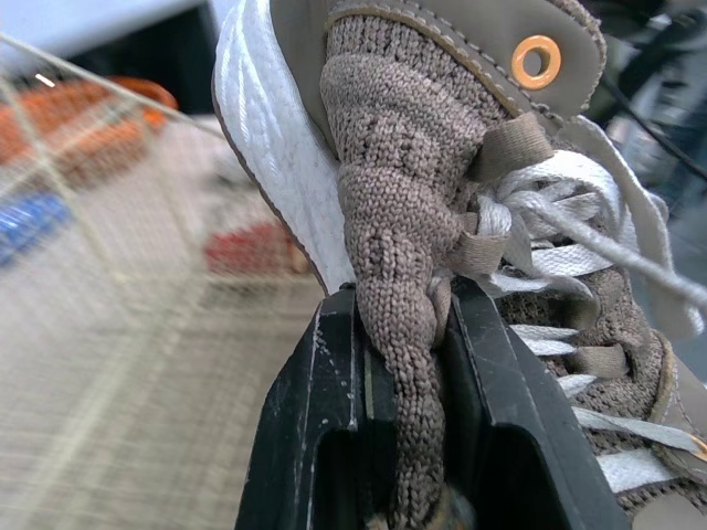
<question>quick check: pixel [352, 245] or pixel [293, 117] closer to cam?</question>
<answer>Pixel [352, 245].</answer>
<question>Nearer to camera: pixel [51, 473], or pixel [331, 286]?</question>
<answer>It's pixel [331, 286].</answer>
<question>How far is pixel [499, 224] from where the picture was taken?</question>
<answer>Looks like 3.4 inches.</answer>
<question>Please report the distance between the lens and pixel [246, 347].</question>
<answer>Roughly 12.8 inches from the viewpoint.</answer>
